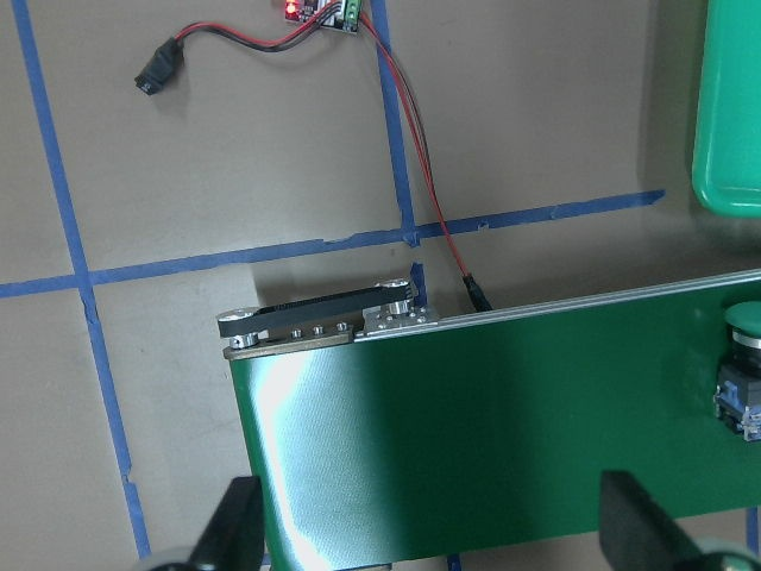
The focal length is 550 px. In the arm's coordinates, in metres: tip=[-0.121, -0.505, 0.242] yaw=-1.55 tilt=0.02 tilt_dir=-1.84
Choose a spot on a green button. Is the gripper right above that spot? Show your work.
Green button: pixel (741, 312)
Spot straight below the gripper: (399, 348)
Offset right in the image ~ 0.205 m
Offset up in the image ~ 0.018 m
Image right, in the arm's axes = (cos(yaw), sin(yaw)) = (cos(-1.55), sin(-1.55)) = (0.021, -1.000)
Image up, in the arm's axes = (-sin(yaw), cos(yaw)) = (1.000, 0.021)
Move = offset right * image right + offset up * image up = 0.205 * (0.021, -1.000) + 0.018 * (1.000, 0.021) = (0.022, -0.205) m
Goal = tip + move = (-0.121, -0.505) + (0.022, -0.205) = (-0.099, -0.710) m
Distance to move = sqrt(0.022**2 + (-0.205)**2) = 0.206 m
Lined up (within 0.02 m)? 0.206 >= 0.02, so no
